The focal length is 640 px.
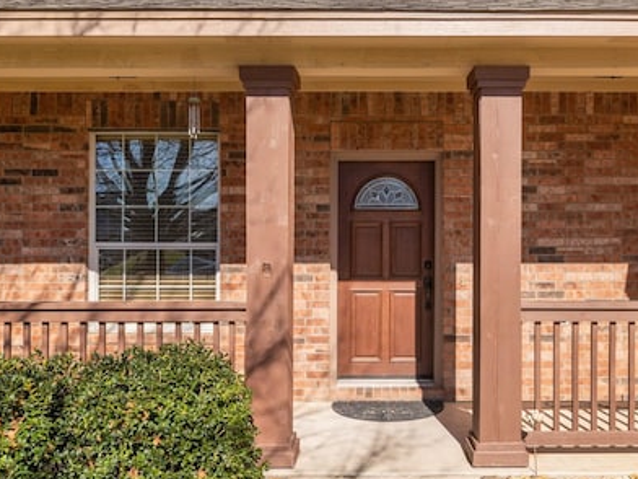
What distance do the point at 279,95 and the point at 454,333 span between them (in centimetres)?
280

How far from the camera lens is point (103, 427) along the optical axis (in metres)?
3.23

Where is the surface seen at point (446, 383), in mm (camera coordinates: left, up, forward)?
(-1166, -1306, 5844)

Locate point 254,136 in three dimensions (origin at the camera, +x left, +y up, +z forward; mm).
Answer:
(434, 704, 4337)

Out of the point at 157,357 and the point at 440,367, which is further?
the point at 440,367

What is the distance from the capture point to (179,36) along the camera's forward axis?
162 inches

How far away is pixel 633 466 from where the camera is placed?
168 inches

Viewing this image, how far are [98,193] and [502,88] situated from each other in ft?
12.3

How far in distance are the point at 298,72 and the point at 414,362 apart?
9.72 feet

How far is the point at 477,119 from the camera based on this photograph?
14.3 feet

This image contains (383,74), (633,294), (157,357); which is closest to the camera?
(157,357)

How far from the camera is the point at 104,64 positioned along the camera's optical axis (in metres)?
4.57

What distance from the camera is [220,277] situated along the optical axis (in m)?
5.93

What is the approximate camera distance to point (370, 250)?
19.7 ft

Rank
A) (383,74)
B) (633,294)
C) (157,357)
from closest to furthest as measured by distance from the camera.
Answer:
(157,357) < (383,74) < (633,294)

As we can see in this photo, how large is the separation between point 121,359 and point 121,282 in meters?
2.25

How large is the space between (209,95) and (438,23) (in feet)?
8.35

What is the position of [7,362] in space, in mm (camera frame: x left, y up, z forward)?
(1707, -670, 3616)

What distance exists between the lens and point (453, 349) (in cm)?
584

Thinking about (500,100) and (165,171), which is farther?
(165,171)

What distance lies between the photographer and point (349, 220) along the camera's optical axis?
5999 mm

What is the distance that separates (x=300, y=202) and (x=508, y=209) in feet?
7.12

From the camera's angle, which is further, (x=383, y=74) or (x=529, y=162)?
(x=529, y=162)
